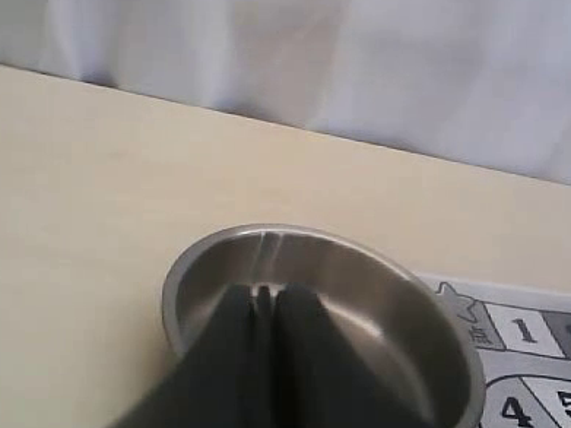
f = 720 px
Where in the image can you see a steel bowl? [237, 263]
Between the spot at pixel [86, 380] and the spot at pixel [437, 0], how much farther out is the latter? 26.3cm.
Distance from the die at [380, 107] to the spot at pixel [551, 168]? I can't tell, because I don't see any die.
